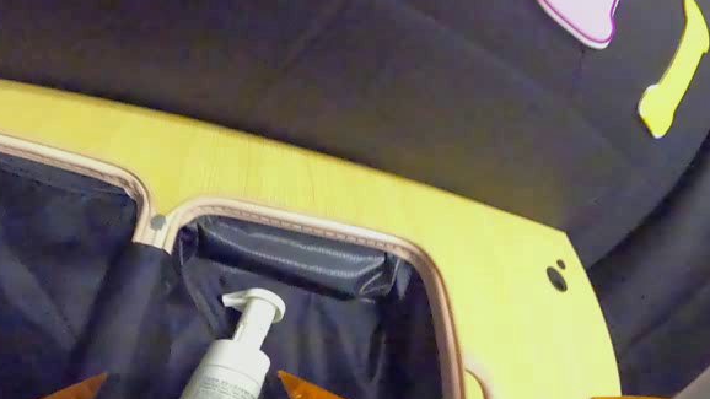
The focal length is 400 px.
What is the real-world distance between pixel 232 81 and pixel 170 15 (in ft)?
0.340

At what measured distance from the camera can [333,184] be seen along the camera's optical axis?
48.3cm

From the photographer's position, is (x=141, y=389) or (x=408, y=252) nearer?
(x=141, y=389)

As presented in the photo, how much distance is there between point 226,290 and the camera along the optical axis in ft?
0.941

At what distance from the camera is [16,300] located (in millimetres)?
167

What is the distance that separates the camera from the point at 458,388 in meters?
0.245

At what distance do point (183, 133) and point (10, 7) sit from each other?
10.34 inches

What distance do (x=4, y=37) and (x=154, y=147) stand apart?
0.228 m

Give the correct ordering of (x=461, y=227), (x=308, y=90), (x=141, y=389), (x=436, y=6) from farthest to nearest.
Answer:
1. (x=461, y=227)
2. (x=308, y=90)
3. (x=436, y=6)
4. (x=141, y=389)

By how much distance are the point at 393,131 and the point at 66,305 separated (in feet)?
1.290

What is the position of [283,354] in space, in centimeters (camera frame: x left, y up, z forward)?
(4.6, -13.1, 27.1)

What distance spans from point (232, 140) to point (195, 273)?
0.231 metres

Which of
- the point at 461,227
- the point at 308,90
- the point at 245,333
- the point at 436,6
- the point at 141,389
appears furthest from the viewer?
the point at 461,227

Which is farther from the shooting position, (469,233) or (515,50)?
(469,233)

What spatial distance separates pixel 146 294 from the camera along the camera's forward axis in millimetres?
209

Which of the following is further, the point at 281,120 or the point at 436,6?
the point at 281,120

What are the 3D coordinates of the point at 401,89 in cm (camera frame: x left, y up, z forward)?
(-5.6, 13.0, 40.9)

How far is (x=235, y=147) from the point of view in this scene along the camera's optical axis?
45.0 centimetres

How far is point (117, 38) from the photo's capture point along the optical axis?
0.298 metres

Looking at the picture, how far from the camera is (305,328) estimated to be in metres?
0.296

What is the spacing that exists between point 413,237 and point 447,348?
0.751 ft

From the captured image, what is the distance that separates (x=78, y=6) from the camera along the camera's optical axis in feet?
0.835

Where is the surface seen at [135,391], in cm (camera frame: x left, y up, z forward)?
(11.3, -12.6, 17.2)
